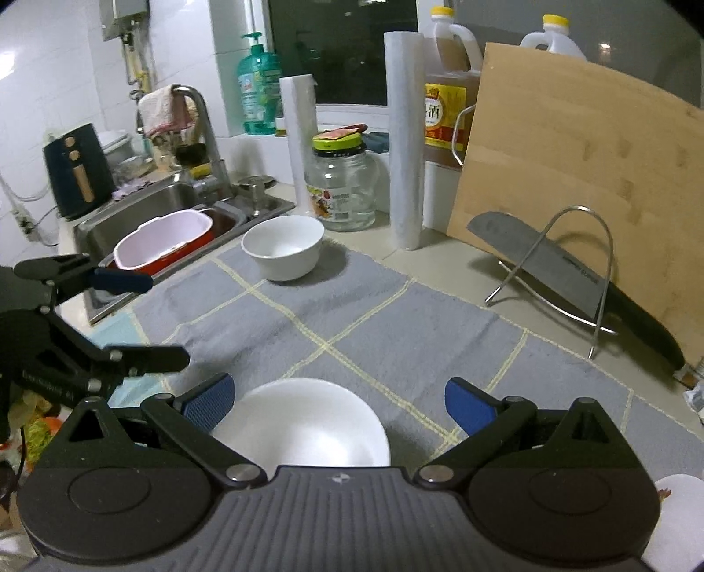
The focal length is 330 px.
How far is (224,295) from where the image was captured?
40.5 cm

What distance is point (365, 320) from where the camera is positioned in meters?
0.35

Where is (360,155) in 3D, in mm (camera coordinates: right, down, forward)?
(26, -213, 444)

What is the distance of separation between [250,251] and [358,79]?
1.515ft

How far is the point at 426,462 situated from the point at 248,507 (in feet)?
0.73

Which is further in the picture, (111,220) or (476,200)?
(111,220)

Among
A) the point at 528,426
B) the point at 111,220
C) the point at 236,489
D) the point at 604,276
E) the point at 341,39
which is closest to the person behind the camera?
the point at 236,489

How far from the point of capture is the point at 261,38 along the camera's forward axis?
1.988ft

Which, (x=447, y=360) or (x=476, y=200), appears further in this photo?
(x=476, y=200)

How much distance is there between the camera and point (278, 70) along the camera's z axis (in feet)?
2.07

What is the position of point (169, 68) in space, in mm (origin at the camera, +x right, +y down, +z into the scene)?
(-599, -808, 797)

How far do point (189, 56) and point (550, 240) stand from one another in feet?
3.35

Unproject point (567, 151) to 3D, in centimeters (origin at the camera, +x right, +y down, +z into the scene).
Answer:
(22.8, -15.2, 24.7)

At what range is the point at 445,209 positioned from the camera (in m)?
0.46

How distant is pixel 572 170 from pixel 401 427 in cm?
29.9

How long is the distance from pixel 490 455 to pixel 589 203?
311 millimetres

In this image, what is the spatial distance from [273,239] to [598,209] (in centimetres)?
41.0

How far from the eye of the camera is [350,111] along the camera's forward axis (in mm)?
614

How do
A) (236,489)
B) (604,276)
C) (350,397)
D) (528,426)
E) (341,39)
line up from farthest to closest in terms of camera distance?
(341,39)
(604,276)
(350,397)
(528,426)
(236,489)

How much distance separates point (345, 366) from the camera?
1.009ft

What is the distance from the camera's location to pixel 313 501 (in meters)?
0.05

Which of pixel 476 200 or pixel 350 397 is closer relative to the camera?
pixel 350 397

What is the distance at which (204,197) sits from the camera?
656mm
